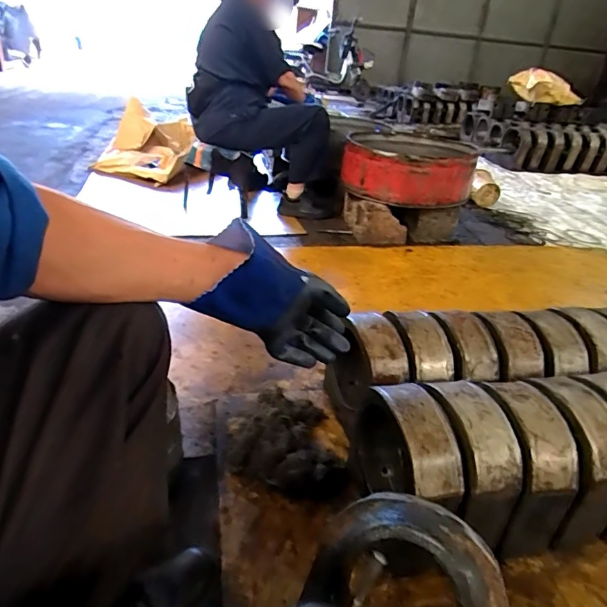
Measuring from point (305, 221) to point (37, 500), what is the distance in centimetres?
212.5

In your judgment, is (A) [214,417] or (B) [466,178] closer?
(A) [214,417]

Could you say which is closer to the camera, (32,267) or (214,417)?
(32,267)

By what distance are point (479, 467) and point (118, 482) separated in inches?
19.47

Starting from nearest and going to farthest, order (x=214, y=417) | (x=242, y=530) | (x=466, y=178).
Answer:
1. (x=242, y=530)
2. (x=214, y=417)
3. (x=466, y=178)

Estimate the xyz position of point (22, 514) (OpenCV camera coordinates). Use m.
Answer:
(-0.230, 0.172, 0.380)

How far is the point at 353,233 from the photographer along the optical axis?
2159 millimetres

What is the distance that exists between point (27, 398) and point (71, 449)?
0.191 feet

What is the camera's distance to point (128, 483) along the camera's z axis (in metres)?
0.50

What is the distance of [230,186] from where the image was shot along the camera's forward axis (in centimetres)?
258.5

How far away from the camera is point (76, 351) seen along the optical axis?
0.41m

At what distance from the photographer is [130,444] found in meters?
0.47

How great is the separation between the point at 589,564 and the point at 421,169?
145.7 cm

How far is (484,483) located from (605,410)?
0.26 m

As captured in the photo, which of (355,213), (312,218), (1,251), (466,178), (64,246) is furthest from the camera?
(312,218)

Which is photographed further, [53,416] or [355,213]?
[355,213]

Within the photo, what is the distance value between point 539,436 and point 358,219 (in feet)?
4.98

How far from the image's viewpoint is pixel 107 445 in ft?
1.43

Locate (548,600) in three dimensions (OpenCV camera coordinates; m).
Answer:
(0.381, 0.463, 0.724)

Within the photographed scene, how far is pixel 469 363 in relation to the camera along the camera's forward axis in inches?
36.20

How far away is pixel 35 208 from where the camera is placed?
1.227ft

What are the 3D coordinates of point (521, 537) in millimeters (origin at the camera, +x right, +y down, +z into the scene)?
(356, 384, 761)

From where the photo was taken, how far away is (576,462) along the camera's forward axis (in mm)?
716
